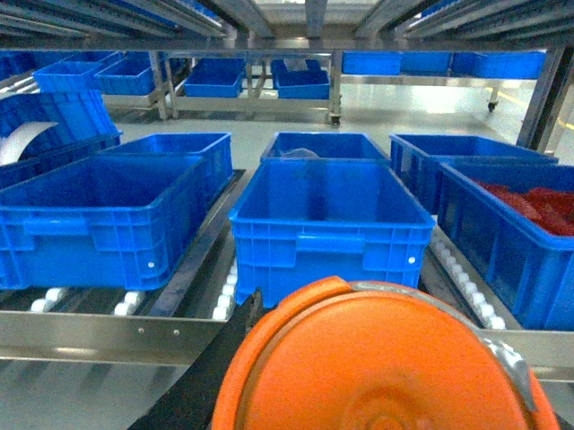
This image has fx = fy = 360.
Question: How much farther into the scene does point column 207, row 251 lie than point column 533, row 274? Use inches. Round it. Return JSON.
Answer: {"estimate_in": 9}

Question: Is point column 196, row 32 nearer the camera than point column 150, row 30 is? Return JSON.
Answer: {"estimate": false}

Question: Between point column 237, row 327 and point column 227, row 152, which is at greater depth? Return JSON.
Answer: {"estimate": "point column 227, row 152"}

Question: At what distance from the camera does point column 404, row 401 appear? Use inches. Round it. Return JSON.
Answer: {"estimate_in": 3}

